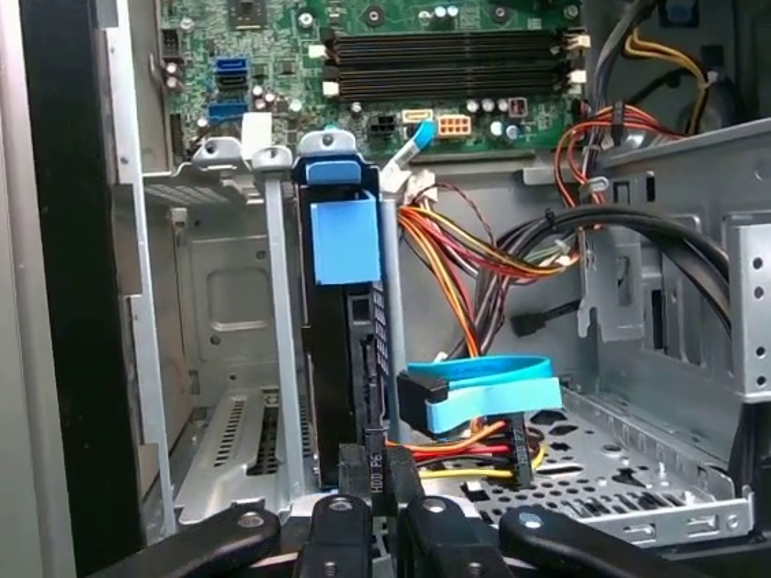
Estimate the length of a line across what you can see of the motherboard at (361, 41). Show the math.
Real size ≈ 22.7 cm
Edge pixels: (161, 41), (567, 41)
Size in the image = 567 − 161 = 406 px
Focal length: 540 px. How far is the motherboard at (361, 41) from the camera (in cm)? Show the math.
Distance = focal length × real size ÷ size in the image = 540 × 22.7 ÷ 406 = 30.2 cm
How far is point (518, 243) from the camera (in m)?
0.283
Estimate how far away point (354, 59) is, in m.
0.301
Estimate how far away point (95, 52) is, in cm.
14.7
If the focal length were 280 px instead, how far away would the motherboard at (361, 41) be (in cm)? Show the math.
Distance = focal length × real size ÷ size in the image = 280 × 22.7 ÷ 406 = 15.7 cm
